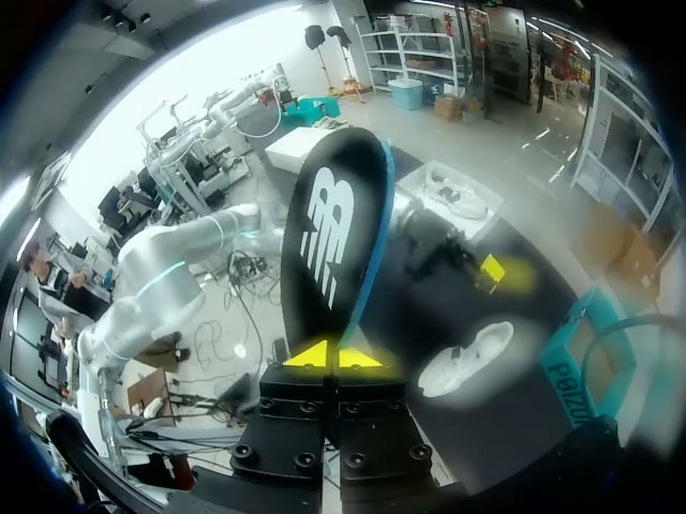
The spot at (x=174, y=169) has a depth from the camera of 4.8 ft.
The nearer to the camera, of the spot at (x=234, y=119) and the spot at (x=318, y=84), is the spot at (x=234, y=119).
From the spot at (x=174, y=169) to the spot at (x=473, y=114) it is 12.7 ft.
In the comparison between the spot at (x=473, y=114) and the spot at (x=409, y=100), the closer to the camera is the spot at (x=473, y=114).
